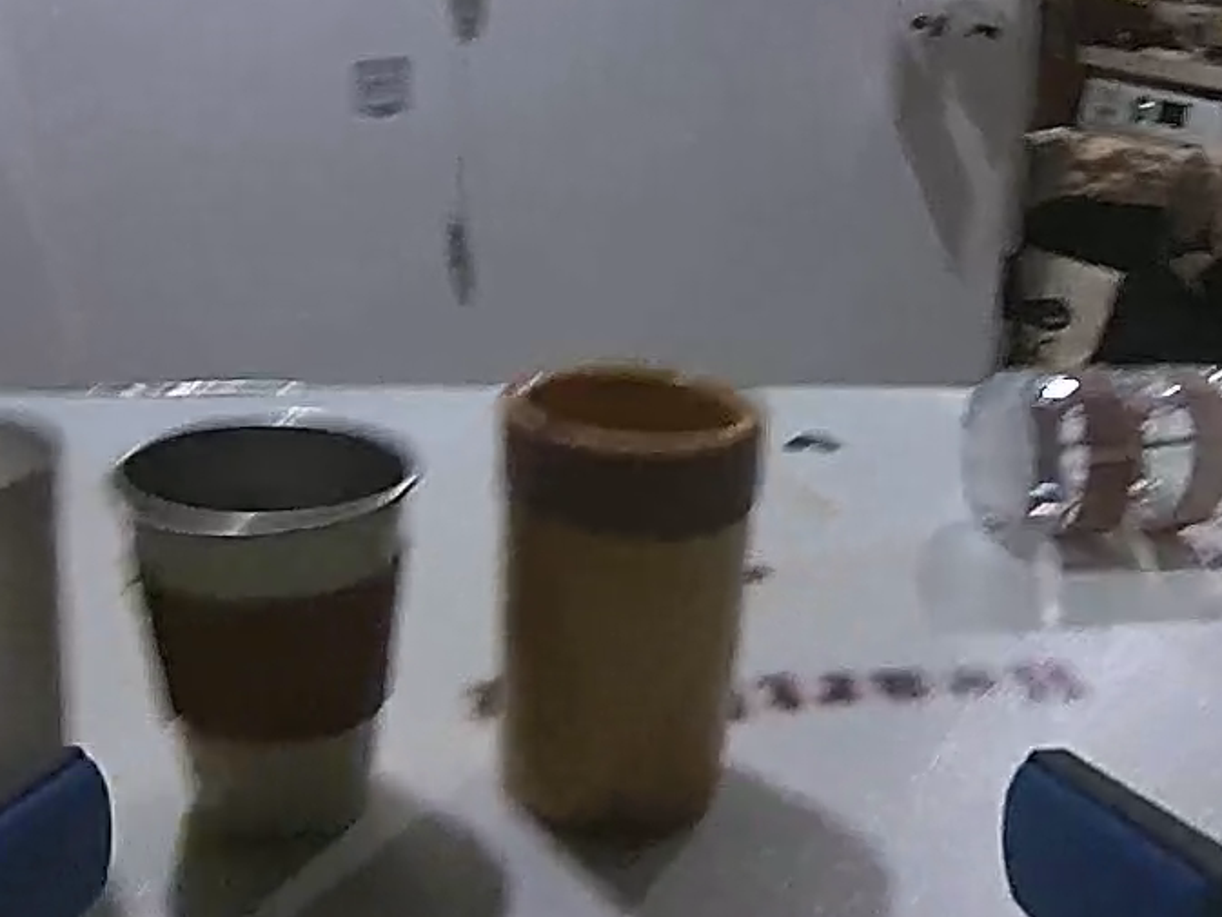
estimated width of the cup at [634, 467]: 0.061 meters.
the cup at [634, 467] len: 0.130 meters.
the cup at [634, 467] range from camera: 0.326 meters.
